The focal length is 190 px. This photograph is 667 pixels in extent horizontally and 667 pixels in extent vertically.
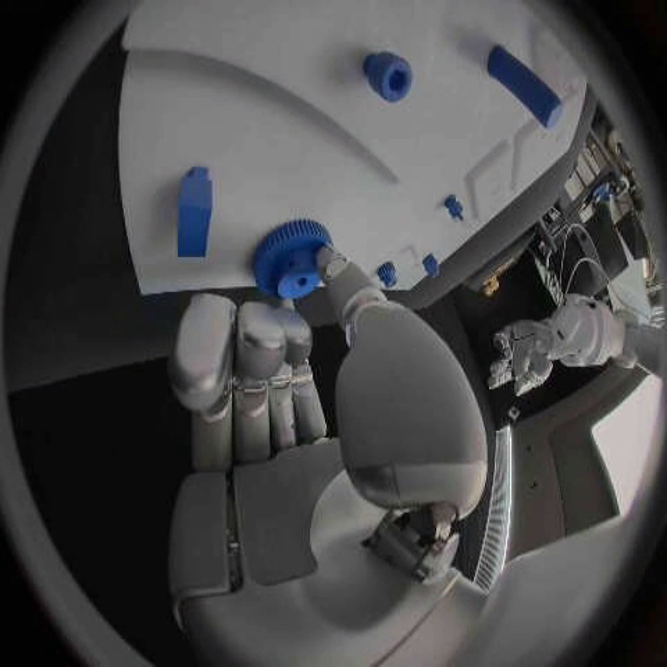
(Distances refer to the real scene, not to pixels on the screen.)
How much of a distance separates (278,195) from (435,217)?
0.163m

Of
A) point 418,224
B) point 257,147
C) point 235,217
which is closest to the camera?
point 257,147

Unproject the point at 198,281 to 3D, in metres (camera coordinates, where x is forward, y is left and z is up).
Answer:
(0.111, 0.092, 0.030)

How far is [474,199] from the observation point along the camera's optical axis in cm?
14.3

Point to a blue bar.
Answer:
(524, 84)

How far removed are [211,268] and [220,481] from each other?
4.07 inches

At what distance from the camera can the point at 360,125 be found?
0.205 ft

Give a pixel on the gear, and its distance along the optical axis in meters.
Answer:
[291,259], 0.116 meters

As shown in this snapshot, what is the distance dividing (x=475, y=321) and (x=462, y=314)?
0.235 meters

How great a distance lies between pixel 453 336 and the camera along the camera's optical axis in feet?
6.084

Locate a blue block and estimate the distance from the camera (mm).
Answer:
(195,211), 51 mm

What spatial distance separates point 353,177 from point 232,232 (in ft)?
0.252

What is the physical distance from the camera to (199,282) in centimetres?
11.3

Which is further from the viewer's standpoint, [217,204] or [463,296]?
[463,296]

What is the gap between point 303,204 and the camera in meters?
0.102

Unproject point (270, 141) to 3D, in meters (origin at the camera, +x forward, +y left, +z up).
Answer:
(0.063, 0.025, 0.068)

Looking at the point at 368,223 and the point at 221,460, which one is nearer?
the point at 221,460

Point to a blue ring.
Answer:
[386,72]

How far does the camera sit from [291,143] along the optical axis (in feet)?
0.222

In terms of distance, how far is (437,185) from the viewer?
12.2 cm

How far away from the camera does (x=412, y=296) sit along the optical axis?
1.408 ft
